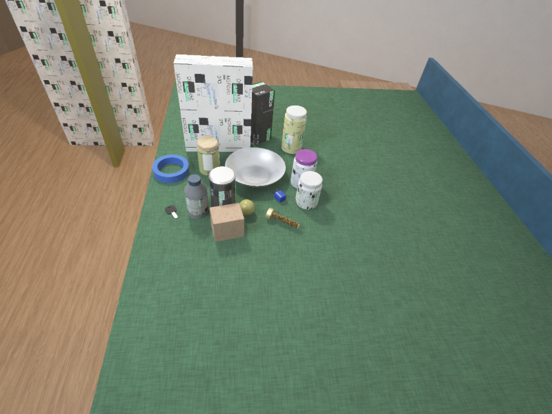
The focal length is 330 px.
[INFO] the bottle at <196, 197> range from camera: 31.9 inches
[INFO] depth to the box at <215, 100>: 37.0 inches
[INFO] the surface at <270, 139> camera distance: 44.9 inches
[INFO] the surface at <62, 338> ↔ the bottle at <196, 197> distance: 45.1 inches
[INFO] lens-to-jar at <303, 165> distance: 35.8 inches
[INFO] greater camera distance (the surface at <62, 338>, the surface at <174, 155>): the surface at <62, 338>
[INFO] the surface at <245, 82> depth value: 35.8 inches
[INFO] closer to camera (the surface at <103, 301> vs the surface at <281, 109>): the surface at <281, 109>
